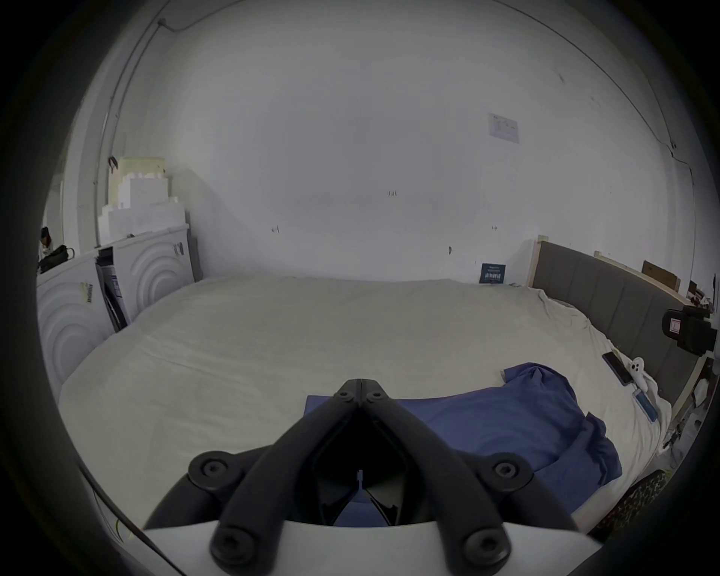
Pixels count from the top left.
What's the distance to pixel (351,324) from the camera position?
Roughly 66.3 centimetres from the viewpoint.
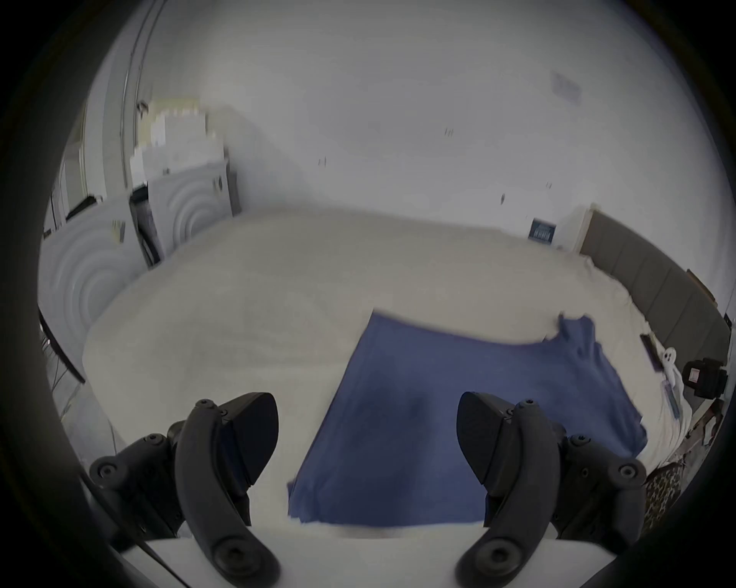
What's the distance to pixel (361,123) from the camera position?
Roughly 87.0 centimetres from the viewpoint.
